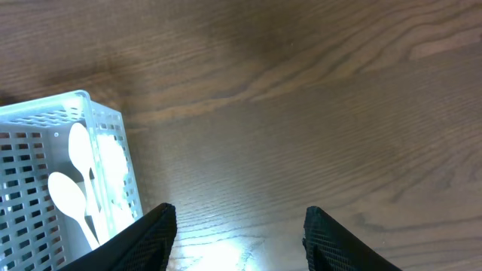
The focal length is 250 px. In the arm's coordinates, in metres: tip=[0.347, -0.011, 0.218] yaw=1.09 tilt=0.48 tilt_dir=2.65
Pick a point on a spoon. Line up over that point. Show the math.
Spoon: at (68, 196)
Where the gripper would land: (237, 170)
Gap right in the picture ≈ -0.211 m
Gap up in the picture ≈ -0.034 m
Picture right, in the arm's axes = (cos(yaw), sin(yaw)) = (cos(1.09), sin(1.09)) = (0.462, 0.887)
Picture up, in the arm's axes = (-sin(yaw), cos(yaw)) = (-0.887, 0.462)
Move = gap right × picture right + gap up × picture up = -0.211 × (0.462, 0.887) + (-0.034) × (-0.887, 0.462) = (-0.067, -0.203) m
New position = tip + move = (0.347, -0.011) + (-0.067, -0.203) = (0.280, -0.214) m
Distance to move = √((-0.067)² + (-0.203)²) = 0.214 m
Lined up before the move (within 0.02 m)? 0.214 ≥ 0.02, so no
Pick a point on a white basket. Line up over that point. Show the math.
White basket: at (42, 239)
Where the gripper would land: (237, 170)
Gap right in the picture ≈ -0.229 m
Gap up in the picture ≈ -0.081 m
Picture right, in the arm's axes = (cos(yaw), sin(yaw)) = (cos(1.09), sin(1.09)) = (0.462, 0.887)
Picture up, in the arm's axes = (-sin(yaw), cos(yaw)) = (-0.887, 0.462)
Move = gap right × picture right + gap up × picture up = -0.229 × (0.462, 0.887) + (-0.081) × (-0.887, 0.462) = (-0.034, -0.241) m
New position = tip + move = (0.347, -0.011) + (-0.034, -0.241) = (0.313, -0.252) m
Distance to move = √((-0.034)² + (-0.241)²) = 0.243 m
Lined up before the move (within 0.02 m)? 0.243 ≥ 0.02, so no
